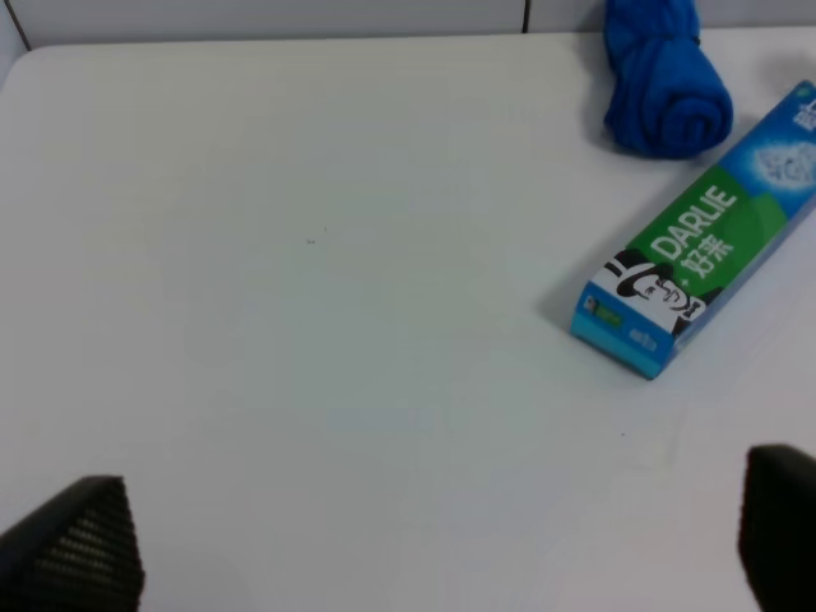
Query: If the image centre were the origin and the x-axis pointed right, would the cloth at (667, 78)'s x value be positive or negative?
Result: positive
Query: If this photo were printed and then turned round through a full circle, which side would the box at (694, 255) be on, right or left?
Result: right
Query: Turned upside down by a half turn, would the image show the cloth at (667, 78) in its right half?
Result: no
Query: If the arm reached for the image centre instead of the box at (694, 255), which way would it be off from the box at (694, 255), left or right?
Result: left
